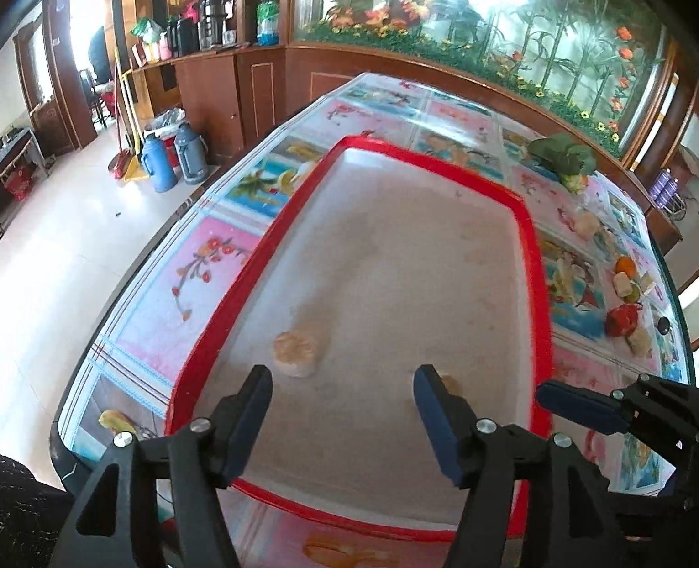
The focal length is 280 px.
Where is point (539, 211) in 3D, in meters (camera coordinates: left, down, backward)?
(-0.241, -0.094, -0.289)

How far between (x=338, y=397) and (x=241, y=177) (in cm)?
20.8

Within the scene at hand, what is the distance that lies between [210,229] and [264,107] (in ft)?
4.414

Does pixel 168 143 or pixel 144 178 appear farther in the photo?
pixel 144 178

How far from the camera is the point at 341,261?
201mm

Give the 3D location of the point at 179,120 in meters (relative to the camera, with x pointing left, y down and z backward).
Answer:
(0.981, -0.972, -1.213)

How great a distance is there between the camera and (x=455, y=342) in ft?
0.574

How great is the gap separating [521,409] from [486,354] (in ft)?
0.156

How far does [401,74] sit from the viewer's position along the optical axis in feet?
3.126

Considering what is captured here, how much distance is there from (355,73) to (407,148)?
3.405 feet

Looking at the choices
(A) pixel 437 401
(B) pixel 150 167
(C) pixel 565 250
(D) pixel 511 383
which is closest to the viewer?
(A) pixel 437 401

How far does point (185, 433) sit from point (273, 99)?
150.9cm

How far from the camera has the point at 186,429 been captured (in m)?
0.066

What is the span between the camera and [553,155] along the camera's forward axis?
1.133ft

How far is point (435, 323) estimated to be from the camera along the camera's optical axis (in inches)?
7.16

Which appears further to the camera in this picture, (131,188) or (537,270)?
(131,188)

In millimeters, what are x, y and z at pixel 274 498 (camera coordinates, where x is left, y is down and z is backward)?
(33, 95, -95)

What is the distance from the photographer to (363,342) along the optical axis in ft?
0.552

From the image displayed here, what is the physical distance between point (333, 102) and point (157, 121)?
164.8 cm

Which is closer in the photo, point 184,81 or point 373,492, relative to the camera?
point 373,492

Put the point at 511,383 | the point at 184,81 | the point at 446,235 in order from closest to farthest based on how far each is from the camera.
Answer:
the point at 511,383 < the point at 446,235 < the point at 184,81

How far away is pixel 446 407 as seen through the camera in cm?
8.3

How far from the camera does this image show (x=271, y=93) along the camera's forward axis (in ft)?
3.707
